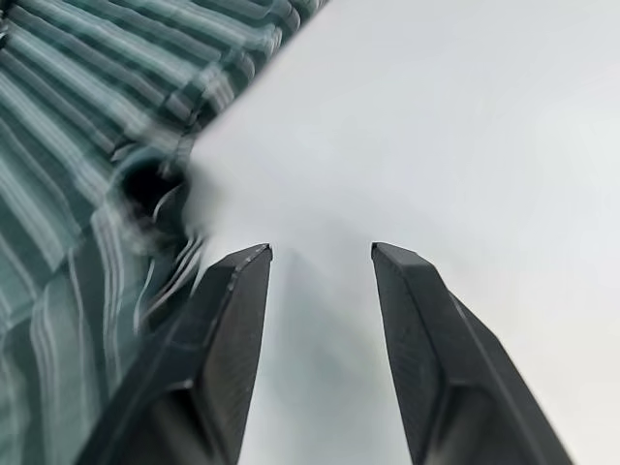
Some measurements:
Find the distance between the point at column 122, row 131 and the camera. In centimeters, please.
Roughly 17.5 centimetres
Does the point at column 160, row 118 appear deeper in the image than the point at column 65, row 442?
Yes
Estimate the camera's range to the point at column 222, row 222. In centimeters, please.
Roughly 13.9 centimetres
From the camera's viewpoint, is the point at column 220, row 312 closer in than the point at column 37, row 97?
Yes
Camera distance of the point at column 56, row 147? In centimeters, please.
Roughly 18.9 centimetres
